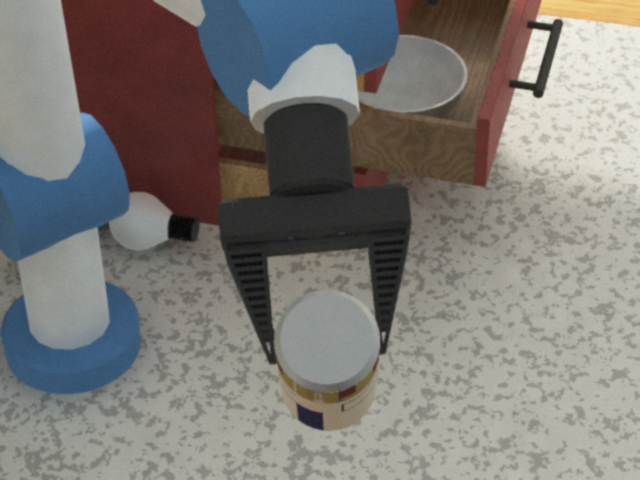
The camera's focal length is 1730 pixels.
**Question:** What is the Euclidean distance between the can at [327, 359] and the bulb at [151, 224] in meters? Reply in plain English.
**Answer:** My estimate is 0.66 meters.

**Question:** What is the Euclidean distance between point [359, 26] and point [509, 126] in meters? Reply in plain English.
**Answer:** My estimate is 0.72 meters.

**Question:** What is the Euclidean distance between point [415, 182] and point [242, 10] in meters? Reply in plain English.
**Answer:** My estimate is 0.69 meters.

